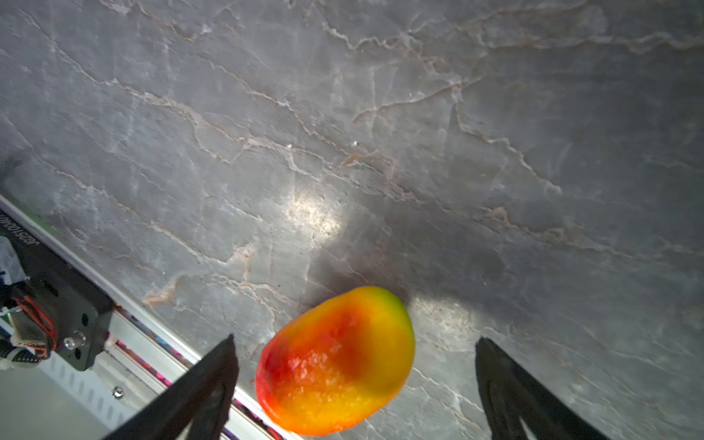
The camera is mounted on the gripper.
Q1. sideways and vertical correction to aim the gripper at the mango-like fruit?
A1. Move 0.6 cm to the left and 0.2 cm down to align with the mango-like fruit.

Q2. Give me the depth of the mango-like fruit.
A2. 9.3 cm.

